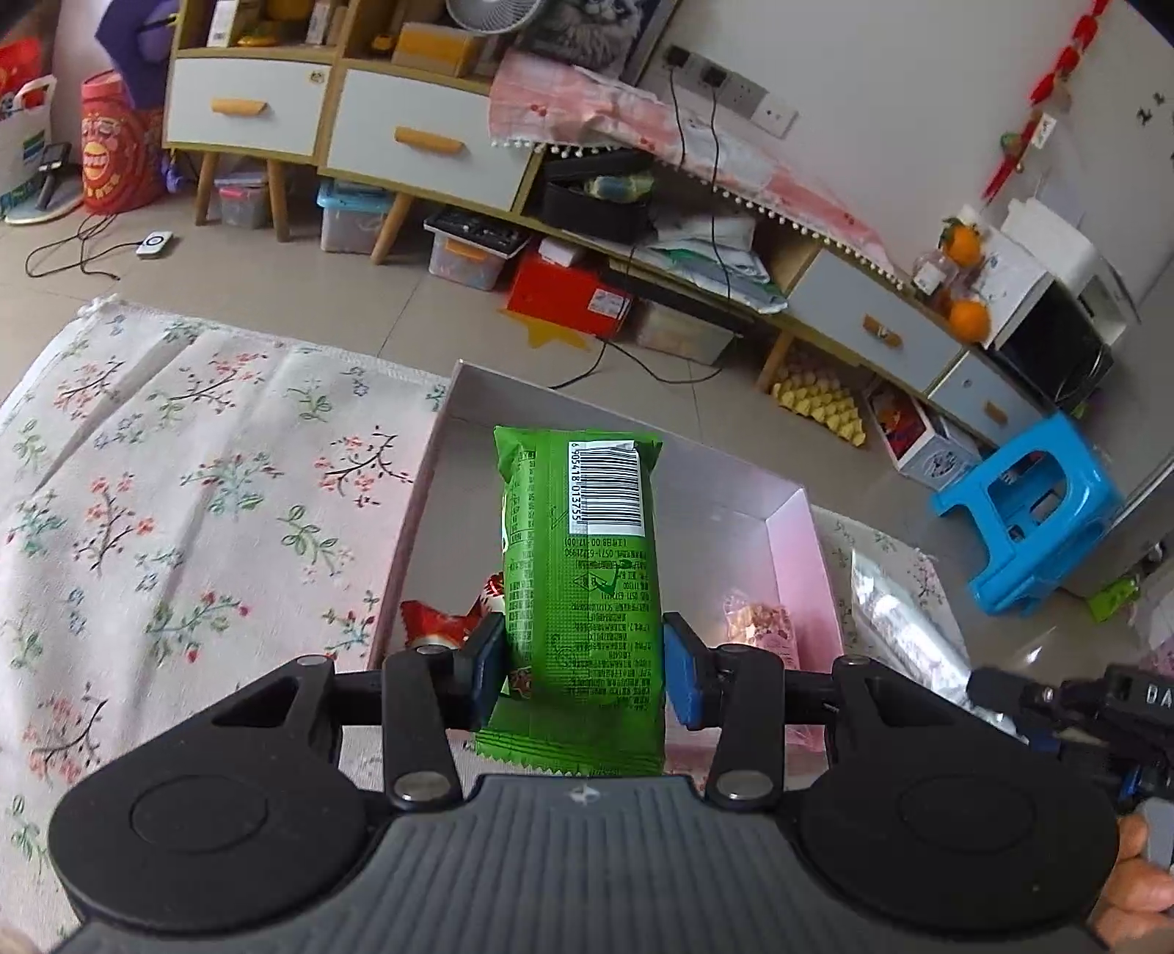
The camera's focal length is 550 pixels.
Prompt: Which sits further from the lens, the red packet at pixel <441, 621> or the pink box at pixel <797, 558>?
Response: The pink box.

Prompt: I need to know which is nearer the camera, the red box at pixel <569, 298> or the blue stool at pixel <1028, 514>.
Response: The red box.

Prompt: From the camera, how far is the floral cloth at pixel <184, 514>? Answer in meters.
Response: 0.213 meters.

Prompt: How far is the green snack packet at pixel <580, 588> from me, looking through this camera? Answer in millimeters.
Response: 136 millimeters.

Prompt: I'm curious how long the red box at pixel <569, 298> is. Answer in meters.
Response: 0.220 meters.

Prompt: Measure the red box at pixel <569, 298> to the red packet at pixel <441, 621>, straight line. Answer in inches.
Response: 33.7 inches.

